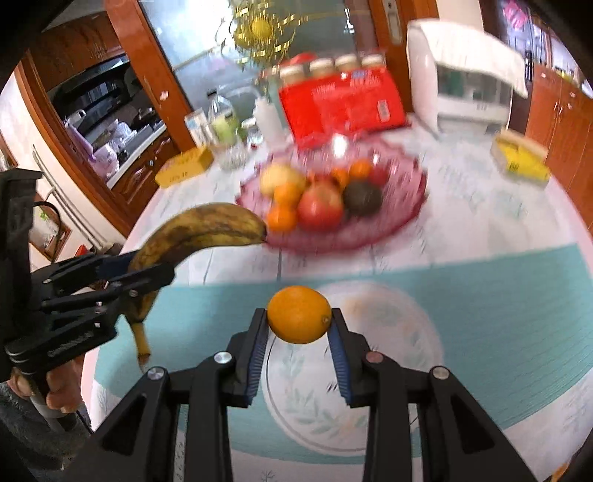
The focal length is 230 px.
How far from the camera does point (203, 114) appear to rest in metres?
0.58

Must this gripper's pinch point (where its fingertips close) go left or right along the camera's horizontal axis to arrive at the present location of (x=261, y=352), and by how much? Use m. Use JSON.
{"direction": "left", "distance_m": 0.018}

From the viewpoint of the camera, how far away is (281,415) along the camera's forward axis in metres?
0.20

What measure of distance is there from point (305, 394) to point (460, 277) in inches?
9.39

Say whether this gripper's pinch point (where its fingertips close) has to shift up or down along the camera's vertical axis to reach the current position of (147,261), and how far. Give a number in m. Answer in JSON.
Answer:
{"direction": "up", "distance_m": 0.032}

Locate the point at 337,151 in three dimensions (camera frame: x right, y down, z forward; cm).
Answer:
(7.3, -19.1, 38.4)

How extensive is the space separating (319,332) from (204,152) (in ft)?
2.07

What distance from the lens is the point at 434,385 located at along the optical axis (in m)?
0.06

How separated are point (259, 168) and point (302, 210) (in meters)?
0.14

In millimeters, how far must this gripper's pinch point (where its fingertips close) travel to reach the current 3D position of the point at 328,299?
151

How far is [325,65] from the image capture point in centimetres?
36.7

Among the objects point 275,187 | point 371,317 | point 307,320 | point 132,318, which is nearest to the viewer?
point 307,320

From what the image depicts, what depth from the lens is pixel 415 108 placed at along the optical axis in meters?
0.45

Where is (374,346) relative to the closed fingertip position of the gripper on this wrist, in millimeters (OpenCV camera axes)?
(84, 65, 96)

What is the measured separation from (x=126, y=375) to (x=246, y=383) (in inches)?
14.99

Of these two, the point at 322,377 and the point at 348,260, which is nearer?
the point at 322,377

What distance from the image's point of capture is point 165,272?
14.6cm

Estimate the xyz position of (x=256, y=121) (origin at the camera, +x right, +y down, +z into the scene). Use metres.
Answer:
(-0.106, -0.348, 0.510)

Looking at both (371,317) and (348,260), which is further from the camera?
(348,260)

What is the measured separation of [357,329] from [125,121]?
7.812ft

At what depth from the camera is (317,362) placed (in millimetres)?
232

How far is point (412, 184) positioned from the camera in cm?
27.5

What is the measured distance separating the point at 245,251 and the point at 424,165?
1.232ft

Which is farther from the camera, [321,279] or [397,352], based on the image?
[321,279]

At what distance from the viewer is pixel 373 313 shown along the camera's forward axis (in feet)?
0.82

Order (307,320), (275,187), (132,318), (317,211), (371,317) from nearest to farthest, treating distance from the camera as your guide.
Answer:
(307,320), (132,318), (371,317), (317,211), (275,187)

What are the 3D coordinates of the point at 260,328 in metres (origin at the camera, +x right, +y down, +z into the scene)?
(-0.018, 0.035, 0.103)
